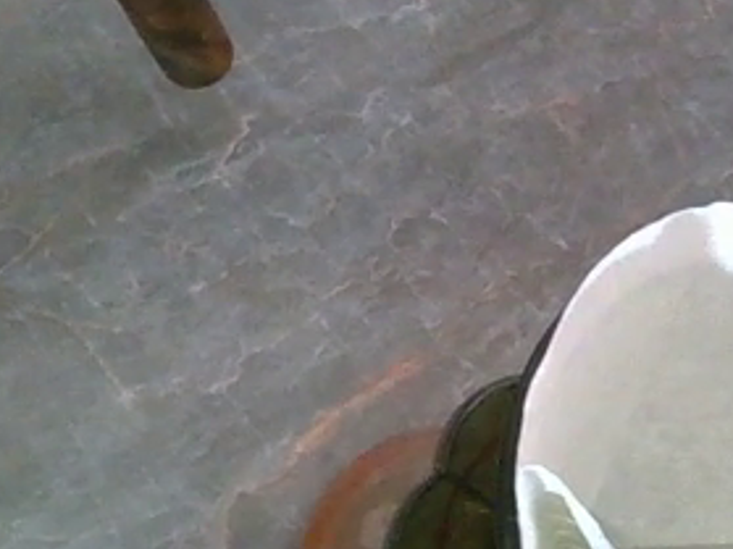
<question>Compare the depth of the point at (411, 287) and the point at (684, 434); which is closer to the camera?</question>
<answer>The point at (684, 434)</answer>
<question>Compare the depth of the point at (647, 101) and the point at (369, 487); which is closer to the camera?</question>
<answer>The point at (369, 487)</answer>
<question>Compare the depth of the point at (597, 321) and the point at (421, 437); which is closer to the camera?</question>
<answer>The point at (597, 321)</answer>
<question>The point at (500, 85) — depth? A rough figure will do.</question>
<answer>15 in</answer>
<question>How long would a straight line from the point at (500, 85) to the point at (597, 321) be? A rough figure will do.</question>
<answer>9 in</answer>
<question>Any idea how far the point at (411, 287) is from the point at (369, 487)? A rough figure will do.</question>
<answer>3 in</answer>
